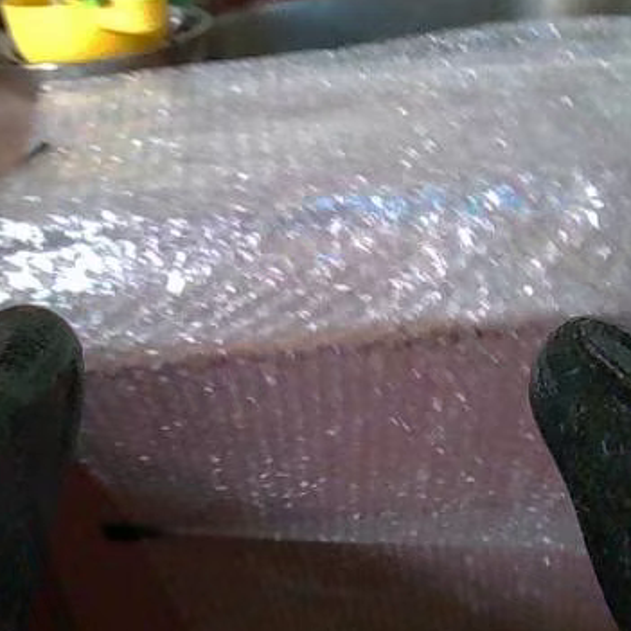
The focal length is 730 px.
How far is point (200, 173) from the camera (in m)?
0.32
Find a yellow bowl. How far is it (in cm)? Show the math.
Pixel: (72, 31)
Endpoints: (5, 25), (167, 11)
Span in the image = √((167 − 5)² + (25 − 11)²) = 163 px
True span ≈ 10.1 cm
Distance from the camera = focal length × true span ÷ span in the image = 730 × 10.1 ÷ 163 = 45.2 cm
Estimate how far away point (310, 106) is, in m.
0.36
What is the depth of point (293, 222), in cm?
29.4
